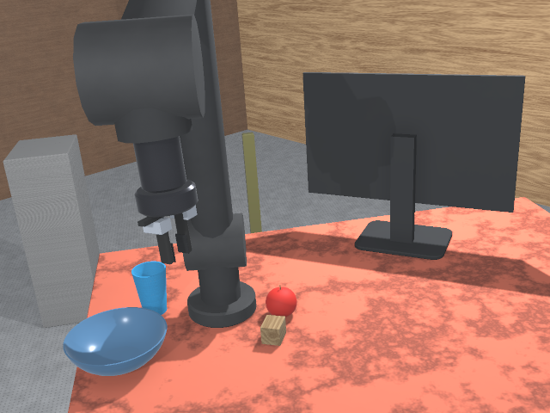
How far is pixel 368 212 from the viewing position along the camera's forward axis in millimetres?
3805

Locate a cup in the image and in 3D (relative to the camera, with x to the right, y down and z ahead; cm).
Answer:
(151, 286), at (-25.4, 16.4, 127.6)

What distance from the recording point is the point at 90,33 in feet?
2.064

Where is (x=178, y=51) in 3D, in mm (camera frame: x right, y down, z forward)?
(-97, -155, 619)

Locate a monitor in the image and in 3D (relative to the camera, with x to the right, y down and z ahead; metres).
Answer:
[413, 148], at (0.322, -0.134, 1.436)

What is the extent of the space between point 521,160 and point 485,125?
8.534 ft

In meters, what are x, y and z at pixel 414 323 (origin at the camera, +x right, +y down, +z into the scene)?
(0.276, 0.232, 1.225)

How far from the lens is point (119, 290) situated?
4.684 ft

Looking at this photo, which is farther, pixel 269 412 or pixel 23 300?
pixel 23 300

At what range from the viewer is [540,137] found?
3628 millimetres

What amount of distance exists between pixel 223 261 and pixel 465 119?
0.631 meters

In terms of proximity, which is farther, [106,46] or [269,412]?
[269,412]

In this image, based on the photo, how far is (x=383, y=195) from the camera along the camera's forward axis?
1.541 m

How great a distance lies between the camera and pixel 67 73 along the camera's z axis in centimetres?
453.2

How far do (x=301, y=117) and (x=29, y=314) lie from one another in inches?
114.00

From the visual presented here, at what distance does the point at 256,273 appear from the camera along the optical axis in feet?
4.794

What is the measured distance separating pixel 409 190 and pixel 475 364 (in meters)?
0.498

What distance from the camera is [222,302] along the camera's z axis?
4.152 ft

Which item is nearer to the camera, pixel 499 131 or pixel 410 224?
pixel 499 131
